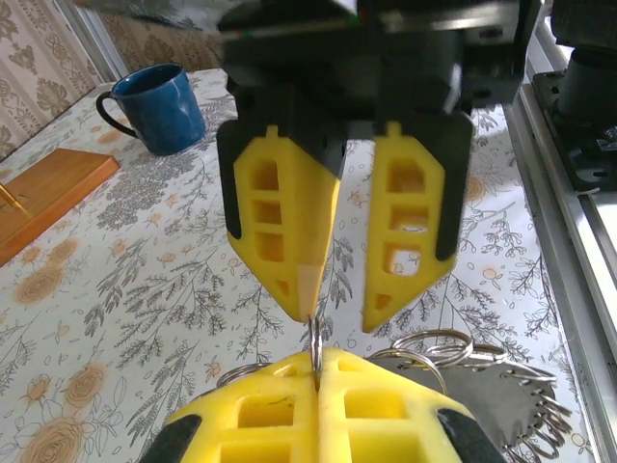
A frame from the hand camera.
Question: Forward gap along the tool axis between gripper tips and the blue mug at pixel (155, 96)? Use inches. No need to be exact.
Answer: 15 inches

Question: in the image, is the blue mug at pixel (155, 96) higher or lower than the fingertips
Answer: higher

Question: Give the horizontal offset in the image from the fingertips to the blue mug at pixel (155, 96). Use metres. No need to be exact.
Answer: left by 0.18 metres

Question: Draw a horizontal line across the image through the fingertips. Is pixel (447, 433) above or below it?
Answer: below

